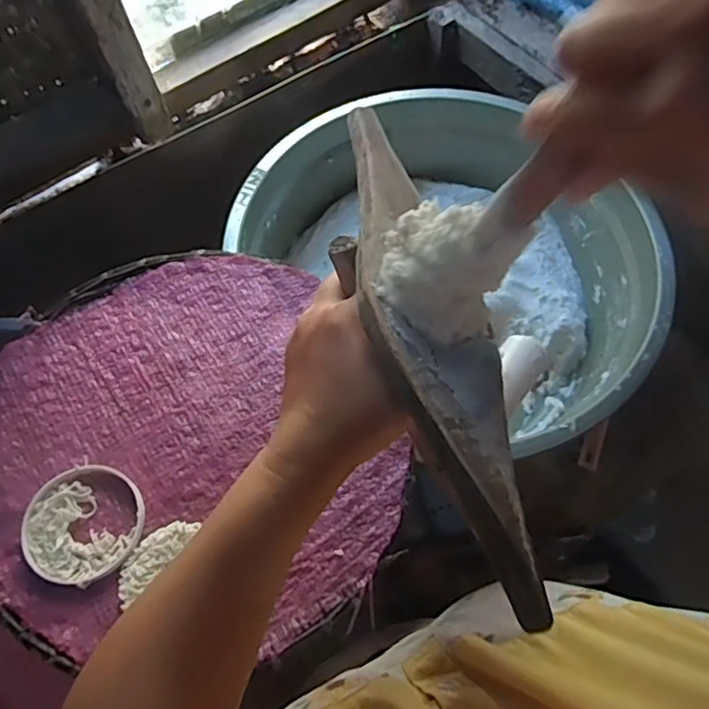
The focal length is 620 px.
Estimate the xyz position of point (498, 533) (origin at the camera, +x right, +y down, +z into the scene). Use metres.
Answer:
(0.054, 0.068, 0.240)

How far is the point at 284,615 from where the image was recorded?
43.9 centimetres

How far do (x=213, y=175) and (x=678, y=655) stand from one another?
0.807 m

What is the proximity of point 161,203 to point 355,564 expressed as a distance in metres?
0.648

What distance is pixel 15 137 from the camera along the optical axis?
742mm

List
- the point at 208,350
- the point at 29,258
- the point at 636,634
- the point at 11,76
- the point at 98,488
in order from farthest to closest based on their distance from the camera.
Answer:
the point at 29,258 > the point at 11,76 > the point at 208,350 > the point at 98,488 > the point at 636,634

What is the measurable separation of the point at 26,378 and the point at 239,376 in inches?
7.14

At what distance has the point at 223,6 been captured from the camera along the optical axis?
728mm

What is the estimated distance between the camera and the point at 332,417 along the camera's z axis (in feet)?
0.941

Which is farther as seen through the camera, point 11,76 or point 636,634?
point 11,76

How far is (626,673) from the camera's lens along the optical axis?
0.276 metres

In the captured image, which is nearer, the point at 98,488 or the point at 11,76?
the point at 98,488

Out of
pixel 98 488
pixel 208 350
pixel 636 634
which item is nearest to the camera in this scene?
pixel 636 634

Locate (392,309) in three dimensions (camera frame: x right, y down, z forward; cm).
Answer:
(1.6, -1.9, 27.1)

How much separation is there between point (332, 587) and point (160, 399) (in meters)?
0.208

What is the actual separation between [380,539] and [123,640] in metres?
0.219

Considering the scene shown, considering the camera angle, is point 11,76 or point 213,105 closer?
point 11,76

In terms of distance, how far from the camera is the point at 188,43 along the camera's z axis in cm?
73.0

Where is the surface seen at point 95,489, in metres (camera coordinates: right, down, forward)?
(-0.203, 0.106, 0.485)

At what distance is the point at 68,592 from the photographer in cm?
45.3

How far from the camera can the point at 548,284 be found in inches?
27.60

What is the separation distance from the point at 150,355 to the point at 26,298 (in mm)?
437

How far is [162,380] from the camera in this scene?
529mm
